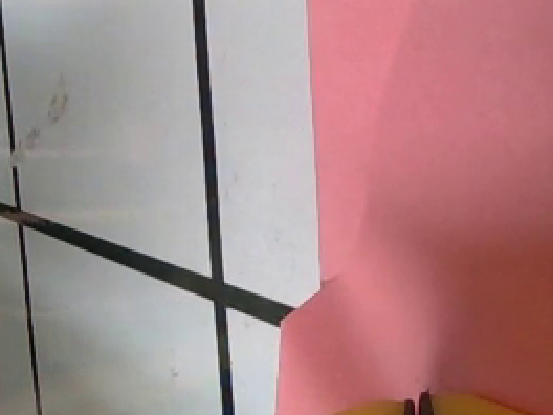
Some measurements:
**Question:** Tell me the distance from the viewpoint to point (72, 45). Give it in inches. A rough figure will do. Return JSON.
**Answer:** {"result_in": 7}

**Question:** What's the z-distance of point (524, 250) from the camera (inches)? A rough figure will do. Return JSON.
**Answer:** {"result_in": 3}

**Question:** Which is nearest the camera out of point (327, 317) and point (476, 296)? Return JSON.
**Answer:** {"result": "point (476, 296)"}

**Question:** Quick one: depth of point (109, 57) (inches)? A rough figure will do. Return JSON.
**Answer:** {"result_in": 6}

**Question:** How far does point (86, 3) lie from the point of view of this shot (inches)? A rough figure will do. Return JSON.
**Answer:** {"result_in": 7}

**Question:** What's the depth to point (507, 61) (inches)? A rough figure will do. Return JSON.
**Answer:** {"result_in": 3}

**Question:** Please compute the straight-line distance between point (507, 61) and point (86, 3). Give it in inches. A rough figure will do. Return JSON.
**Answer:** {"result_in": 4}

